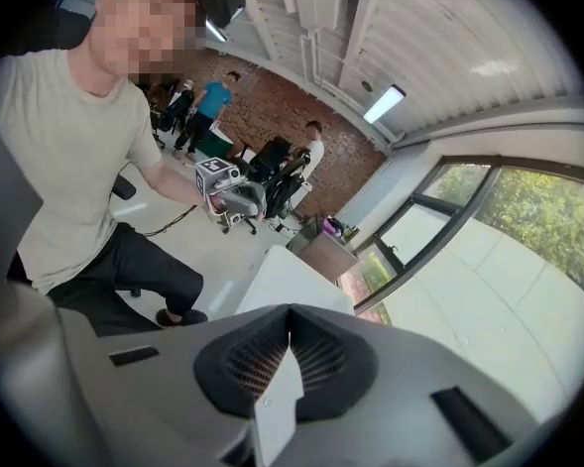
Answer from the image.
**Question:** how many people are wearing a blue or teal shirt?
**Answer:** just one

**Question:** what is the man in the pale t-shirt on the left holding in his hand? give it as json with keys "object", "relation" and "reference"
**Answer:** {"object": "grey and white gripper-like device with a black and white square marker", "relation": "in", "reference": "the man's hand"}

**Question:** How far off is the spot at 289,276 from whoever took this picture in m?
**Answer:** 0.89 m

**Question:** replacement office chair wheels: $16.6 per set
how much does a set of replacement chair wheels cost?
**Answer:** a set costs $16.6.

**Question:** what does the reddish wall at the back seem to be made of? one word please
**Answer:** brick

